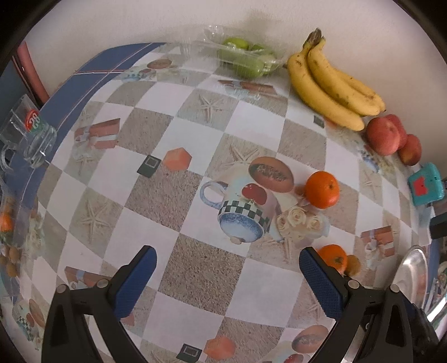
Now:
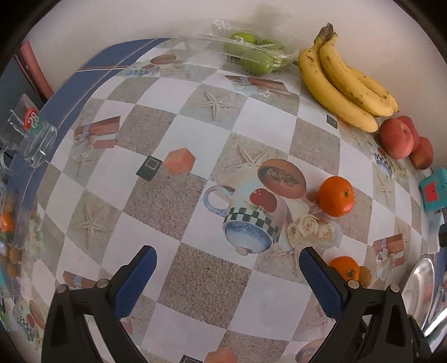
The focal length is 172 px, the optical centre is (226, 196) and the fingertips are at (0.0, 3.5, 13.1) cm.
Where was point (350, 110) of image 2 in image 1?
[336, 110]
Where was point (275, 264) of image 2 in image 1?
[267, 252]
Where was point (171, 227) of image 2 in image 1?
[170, 220]
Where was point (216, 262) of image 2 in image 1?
[212, 250]
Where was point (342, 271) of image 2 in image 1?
[330, 258]
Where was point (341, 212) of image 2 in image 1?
[327, 204]
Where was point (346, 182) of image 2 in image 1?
[331, 176]
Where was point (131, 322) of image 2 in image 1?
[132, 313]
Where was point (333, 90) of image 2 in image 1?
[320, 92]
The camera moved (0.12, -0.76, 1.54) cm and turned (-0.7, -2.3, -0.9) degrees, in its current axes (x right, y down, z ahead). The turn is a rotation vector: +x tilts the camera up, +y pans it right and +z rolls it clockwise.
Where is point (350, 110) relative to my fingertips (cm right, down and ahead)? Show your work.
In image 1: (336, 110)
Lens distortion: too large to triangulate
Estimated depth ~ 17.9 cm
Right of the camera ~ 18.2 cm
Down from the camera ~ -12.7 cm
From the fingertips = (right, down, depth) - fingertips = (18.2, -12.7, 17.9) - (0.0, 3.5, 13.1) = (18.2, -16.2, 4.8) cm
Between the fingers? no
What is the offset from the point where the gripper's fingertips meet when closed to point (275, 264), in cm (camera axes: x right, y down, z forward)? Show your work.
In image 1: (267, 252)
Lens distortion: too large to triangulate
Estimated depth ~ 14.1 cm
Right of the camera ~ 4.4 cm
Down from the camera ~ 6.0 cm
From the fingertips = (right, down, depth) - fingertips = (4.4, 6.0, 14.1) - (0.0, 3.5, 13.1) = (4.4, 2.5, 1.0) cm
Between the fingers? no
